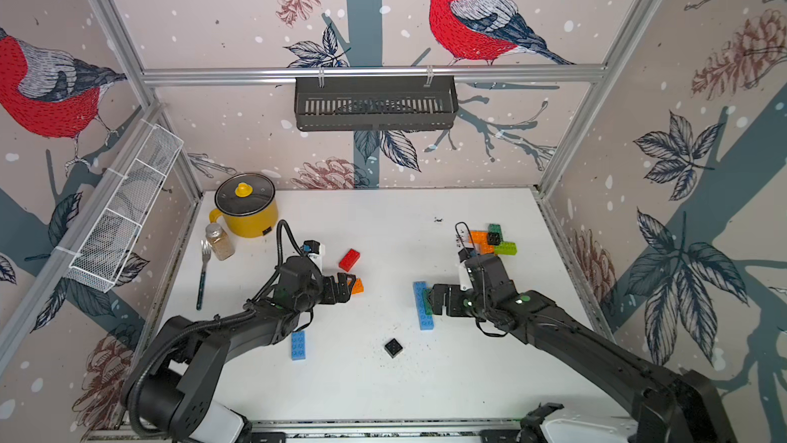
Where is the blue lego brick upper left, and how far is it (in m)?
(418, 287), 0.977 m
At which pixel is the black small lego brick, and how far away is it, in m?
(392, 347), 0.870 m
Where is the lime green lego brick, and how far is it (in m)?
(505, 248), 1.033 m
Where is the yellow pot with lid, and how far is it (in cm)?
(245, 204), 111.1 cm
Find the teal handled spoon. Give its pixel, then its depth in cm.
(206, 249), 107.4 cm
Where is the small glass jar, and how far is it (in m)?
(222, 247), 1.020 m
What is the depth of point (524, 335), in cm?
59.3
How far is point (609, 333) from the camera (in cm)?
96.0
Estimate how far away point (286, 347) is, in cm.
89.0
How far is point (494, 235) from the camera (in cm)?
104.1
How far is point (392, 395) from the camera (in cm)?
82.5
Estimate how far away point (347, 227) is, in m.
1.14
